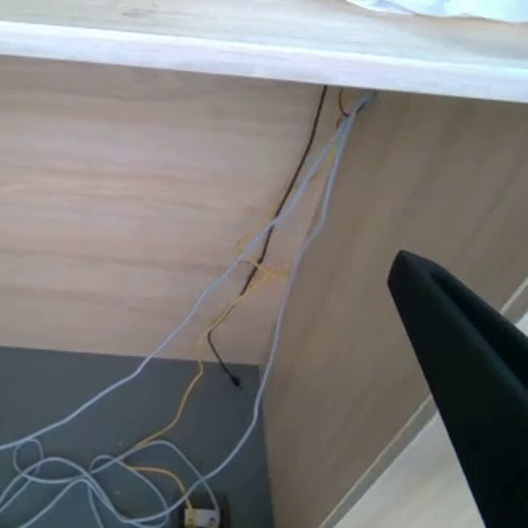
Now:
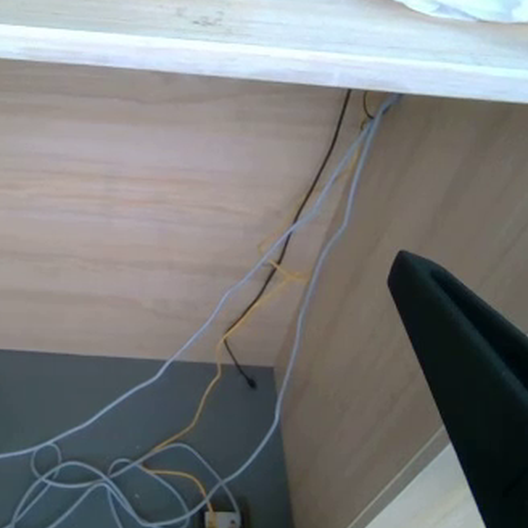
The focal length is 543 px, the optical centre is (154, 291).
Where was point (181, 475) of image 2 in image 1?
[161, 472]
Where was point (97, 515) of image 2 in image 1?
[76, 511]
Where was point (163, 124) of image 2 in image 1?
[141, 121]
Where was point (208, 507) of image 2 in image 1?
[187, 504]
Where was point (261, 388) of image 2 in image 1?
[245, 387]
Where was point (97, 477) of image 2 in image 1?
[78, 473]
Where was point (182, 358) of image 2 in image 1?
[162, 355]
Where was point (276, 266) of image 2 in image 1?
[256, 264]
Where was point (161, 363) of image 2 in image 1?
[141, 359]
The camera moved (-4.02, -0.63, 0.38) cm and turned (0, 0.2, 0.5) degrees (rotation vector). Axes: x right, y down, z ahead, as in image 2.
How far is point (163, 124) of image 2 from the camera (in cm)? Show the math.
Same point in image 1: (141, 121)
Lens distortion: small
Without the rotation = (141, 121) rotated by (0, -0.2, -0.5) degrees = (138, 121)
Parallax in x = 138 - 163 = -25 px
Pixels from centre = 138 - 154 = -16 px
Depth = (focal length * move right - pixels from centre * move ahead) / parallax = (543 * (-4.02) - (-16) * 0.38) / (-25) = (-2182.86 - (-6.08)) / (-25) = -2176.78 / (-25) = 87.1 cm
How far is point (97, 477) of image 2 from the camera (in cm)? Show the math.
Same point in image 1: (78, 473)
Lens distortion: small
Without the rotation = (78, 473) rotated by (0, -0.2, -0.5) degrees = (78, 474)
Parallax in x = 78 - 97 = -19 px
Pixels from centre = 78 - 154 = -76 px
Depth = (focal length * move right - pixels from centre * move ahead) / parallax = (543 * (-4.02) - (-76) * 0.38) / (-19) = (-2182.86 - (-28.88)) / (-19) = -2153.98 / (-19) = 113.4 cm
